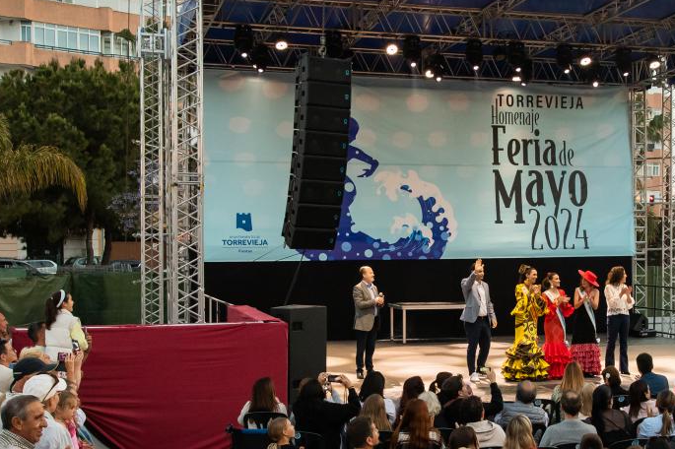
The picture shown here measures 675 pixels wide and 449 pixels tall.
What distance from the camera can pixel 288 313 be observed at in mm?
10256

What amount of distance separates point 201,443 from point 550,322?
5.36 metres

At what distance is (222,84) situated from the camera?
667 inches

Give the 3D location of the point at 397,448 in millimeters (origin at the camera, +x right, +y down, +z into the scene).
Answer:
(399, 1482, 5956)

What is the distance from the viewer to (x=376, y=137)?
17449 millimetres

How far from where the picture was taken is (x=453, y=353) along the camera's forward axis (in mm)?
15928

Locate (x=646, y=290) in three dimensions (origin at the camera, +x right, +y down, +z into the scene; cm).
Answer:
(745, 159, 2138)

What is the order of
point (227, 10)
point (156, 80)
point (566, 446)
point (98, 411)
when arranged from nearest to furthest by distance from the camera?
point (566, 446), point (98, 411), point (227, 10), point (156, 80)

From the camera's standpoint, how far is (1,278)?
71.3ft

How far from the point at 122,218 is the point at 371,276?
20030mm

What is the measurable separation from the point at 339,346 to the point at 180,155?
587cm

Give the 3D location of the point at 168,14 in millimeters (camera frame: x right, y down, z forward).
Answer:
(-2994, -3753, 17298)

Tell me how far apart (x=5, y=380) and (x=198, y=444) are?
9.81 feet

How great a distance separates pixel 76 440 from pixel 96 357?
3.60 metres

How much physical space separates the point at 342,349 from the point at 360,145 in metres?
3.81

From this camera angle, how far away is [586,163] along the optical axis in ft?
60.3

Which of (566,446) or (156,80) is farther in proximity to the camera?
(156,80)

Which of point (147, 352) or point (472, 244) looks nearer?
point (147, 352)

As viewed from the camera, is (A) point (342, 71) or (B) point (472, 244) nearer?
(A) point (342, 71)

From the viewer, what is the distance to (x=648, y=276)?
23.5 meters

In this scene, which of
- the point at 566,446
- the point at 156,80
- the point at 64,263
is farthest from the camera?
the point at 64,263

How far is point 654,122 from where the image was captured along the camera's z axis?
46.3 metres

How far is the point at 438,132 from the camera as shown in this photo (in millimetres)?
17758
